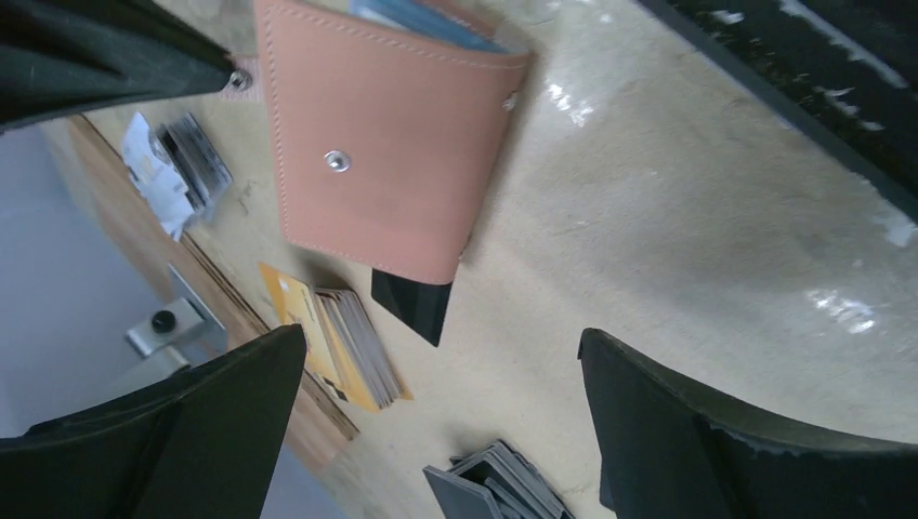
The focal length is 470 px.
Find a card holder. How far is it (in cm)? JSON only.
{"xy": [387, 100], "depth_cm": 14.7}
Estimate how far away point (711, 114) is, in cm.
12.3
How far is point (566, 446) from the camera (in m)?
0.24
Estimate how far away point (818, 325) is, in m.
0.13
